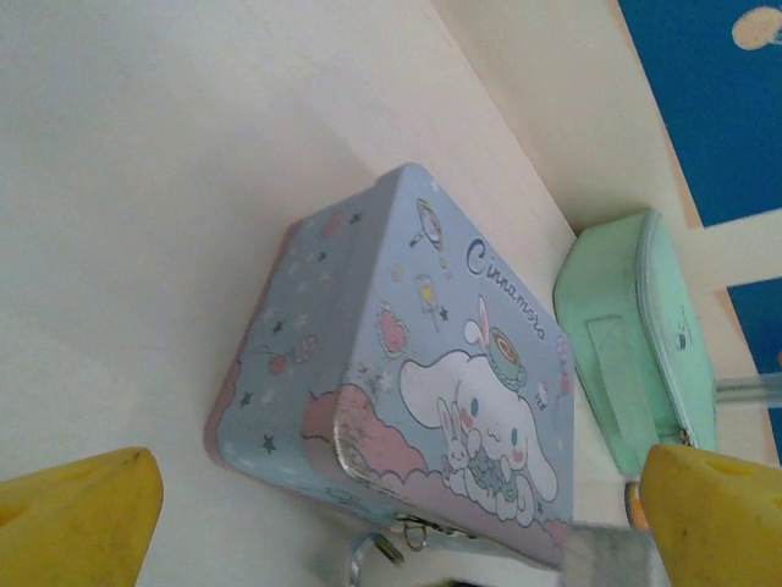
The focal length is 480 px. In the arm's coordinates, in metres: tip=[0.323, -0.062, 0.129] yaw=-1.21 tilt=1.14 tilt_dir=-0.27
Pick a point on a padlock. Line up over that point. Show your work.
Padlock: pixel (387, 548)
Going straight down, the gripper lands at: (133, 476)
Gap right in the image ≈ 0.128 m
Gap up in the image ≈ -0.033 m
Image right, in the arm's axes = (cos(yaw), sin(yaw)) = (cos(-1.21), sin(-1.21)) = (0.353, -0.936)
Image up, in the arm's axes = (-sin(yaw), cos(yaw)) = (0.936, 0.353)
Move = gap right * image right + gap up * image up = 0.128 * (0.353, -0.936) + (-0.033) * (0.936, 0.353) = (0.014, -0.131) m
Target = tip + move = (0.323, -0.062) + (0.014, -0.131) = (0.337, -0.193) m
Distance to move = sqrt(0.014^2 + (-0.131)^2) = 0.132 m
Lined up to begin with (within 0.02 m)? 0.132 >= 0.02, so no
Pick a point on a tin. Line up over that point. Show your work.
Tin: pixel (403, 355)
Going straight down, the gripper lands at: (133, 476)
Gap right in the image ≈ 0.051 m
Gap up in the image ≈ 0.039 m
Image right, in the arm's axes = (cos(yaw), sin(yaw)) = (cos(-1.21), sin(-1.21)) = (0.353, -0.936)
Image up, in the arm's axes = (-sin(yaw), cos(yaw)) = (0.936, 0.353)
Move = gap right * image right + gap up * image up = 0.051 * (0.353, -0.936) + 0.039 * (0.936, 0.353) = (0.055, -0.034) m
Target = tip + move = (0.323, -0.062) + (0.055, -0.034) = (0.378, -0.096) m
Distance to move = sqrt(0.055^2 + (-0.034)^2) = 0.065 m
Lined up to begin with (within 0.02 m)? 0.065 >= 0.02, so no
